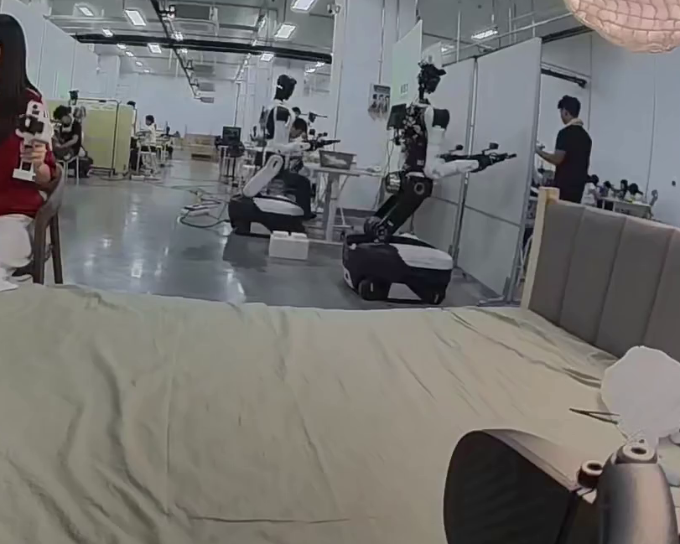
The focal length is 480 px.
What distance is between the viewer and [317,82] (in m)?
7.666

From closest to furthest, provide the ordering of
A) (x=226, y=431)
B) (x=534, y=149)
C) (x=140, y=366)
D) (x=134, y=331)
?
(x=226, y=431) → (x=140, y=366) → (x=134, y=331) → (x=534, y=149)

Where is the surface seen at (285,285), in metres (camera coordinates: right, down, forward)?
(-0.360, 0.091, 3.188)

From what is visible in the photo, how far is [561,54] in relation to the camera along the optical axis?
8.396 meters

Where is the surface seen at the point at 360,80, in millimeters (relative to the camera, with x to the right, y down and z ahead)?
(365, -2565, 6165)

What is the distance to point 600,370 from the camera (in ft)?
3.519

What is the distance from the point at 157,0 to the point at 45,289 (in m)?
7.706

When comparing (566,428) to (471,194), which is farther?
(471,194)

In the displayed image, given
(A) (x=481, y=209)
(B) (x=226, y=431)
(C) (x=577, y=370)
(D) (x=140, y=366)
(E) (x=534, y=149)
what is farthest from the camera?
(A) (x=481, y=209)

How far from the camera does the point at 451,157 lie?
3064mm

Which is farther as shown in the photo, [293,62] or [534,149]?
[293,62]

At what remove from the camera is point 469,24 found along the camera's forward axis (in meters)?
7.786

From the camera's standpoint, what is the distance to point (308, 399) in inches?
32.17

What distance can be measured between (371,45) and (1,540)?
6712 millimetres

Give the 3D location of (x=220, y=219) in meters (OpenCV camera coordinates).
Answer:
(-1.274, -0.562, 4.956)

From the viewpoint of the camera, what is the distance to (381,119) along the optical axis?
20.457 ft

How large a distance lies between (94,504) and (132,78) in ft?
26.200

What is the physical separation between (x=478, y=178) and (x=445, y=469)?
332.2cm

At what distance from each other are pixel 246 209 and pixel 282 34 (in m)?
4.521

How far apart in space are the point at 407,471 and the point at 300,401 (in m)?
0.230

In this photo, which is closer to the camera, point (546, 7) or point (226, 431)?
point (226, 431)

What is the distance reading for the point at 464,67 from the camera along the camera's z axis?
3845mm

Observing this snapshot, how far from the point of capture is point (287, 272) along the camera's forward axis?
349.0cm
